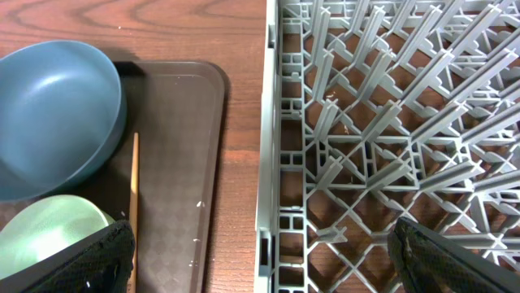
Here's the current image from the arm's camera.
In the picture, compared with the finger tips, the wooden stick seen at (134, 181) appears higher.
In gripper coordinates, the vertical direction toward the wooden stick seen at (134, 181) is down.
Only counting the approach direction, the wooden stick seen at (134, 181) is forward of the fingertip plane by 18.7 centimeters.
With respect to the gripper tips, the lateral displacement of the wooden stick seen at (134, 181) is 14.4 centimeters left.
